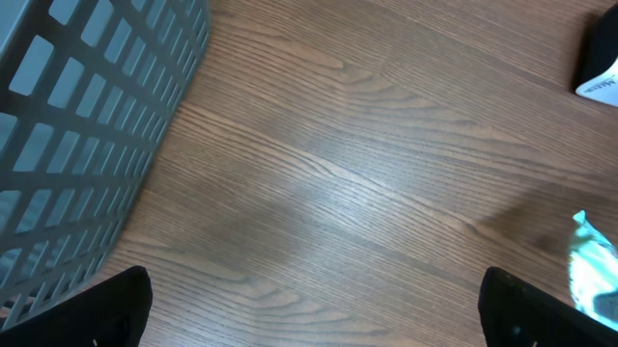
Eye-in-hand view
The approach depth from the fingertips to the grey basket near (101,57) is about 122 mm.
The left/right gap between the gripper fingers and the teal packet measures 339 mm to the right.
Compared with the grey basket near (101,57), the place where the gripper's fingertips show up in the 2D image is lower.
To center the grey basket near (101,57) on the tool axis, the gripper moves 122 mm to the left and 54 mm up.
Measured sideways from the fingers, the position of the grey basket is 122 mm to the left.
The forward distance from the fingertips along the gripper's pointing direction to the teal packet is 213 mm.
